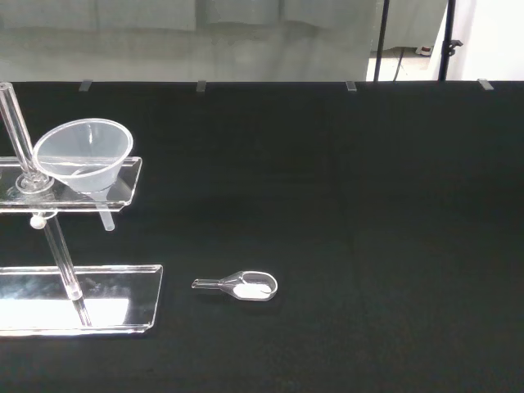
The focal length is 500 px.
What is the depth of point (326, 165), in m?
0.84
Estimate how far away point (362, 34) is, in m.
1.25
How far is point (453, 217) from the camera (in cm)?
74.3
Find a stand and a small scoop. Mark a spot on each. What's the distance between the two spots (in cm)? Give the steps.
Stand: at (104, 299), depth ≈ 61.3 cm
Small scoop: at (244, 286), depth ≈ 62.4 cm
Offset across the image ≈ 17.0 cm
Depth offset = 62.4 − 61.3 = 1.1 cm
Distance = √(offset across the image² + depth offset²) = √(17.0² + 1.1²) = 17.0 cm
